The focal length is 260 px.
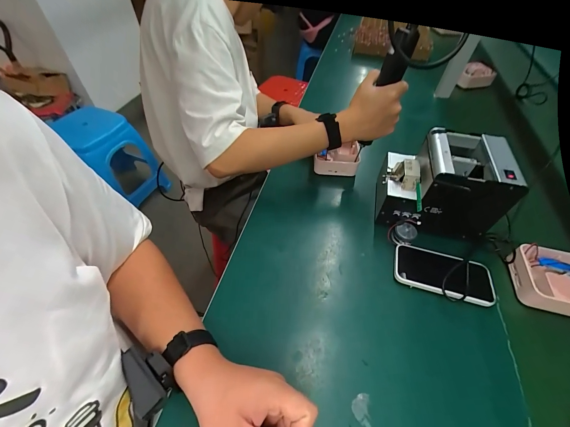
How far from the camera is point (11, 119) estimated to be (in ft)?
0.664

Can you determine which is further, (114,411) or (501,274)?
(501,274)

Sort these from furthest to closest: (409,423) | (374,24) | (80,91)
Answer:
1. (80,91)
2. (374,24)
3. (409,423)

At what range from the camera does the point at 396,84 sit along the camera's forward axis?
44.2cm

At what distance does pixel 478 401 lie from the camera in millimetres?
350

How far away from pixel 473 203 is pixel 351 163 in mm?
233

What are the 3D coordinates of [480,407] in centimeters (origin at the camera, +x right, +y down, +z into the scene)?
(25.7, 25.6, 34.7)

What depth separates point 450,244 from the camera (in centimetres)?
48.5

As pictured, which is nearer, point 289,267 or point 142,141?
point 289,267

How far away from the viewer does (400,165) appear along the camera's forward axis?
0.479 meters

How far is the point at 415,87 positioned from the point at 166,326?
78.6cm

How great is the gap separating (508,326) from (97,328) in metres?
0.538

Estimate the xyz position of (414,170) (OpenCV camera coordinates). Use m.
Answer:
(0.228, -0.075, 0.463)

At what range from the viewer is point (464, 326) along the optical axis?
391 mm

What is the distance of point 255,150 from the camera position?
464mm

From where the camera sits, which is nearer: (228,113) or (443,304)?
(443,304)

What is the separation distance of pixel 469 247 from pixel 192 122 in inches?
21.25

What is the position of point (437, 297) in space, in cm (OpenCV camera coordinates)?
(24.0, 13.3, 41.5)

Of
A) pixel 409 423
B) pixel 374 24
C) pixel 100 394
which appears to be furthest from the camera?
pixel 374 24

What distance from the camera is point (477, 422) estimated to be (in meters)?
0.341

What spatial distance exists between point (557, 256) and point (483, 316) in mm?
193

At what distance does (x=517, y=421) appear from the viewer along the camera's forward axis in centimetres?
32.7

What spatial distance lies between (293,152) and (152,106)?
36.6 cm
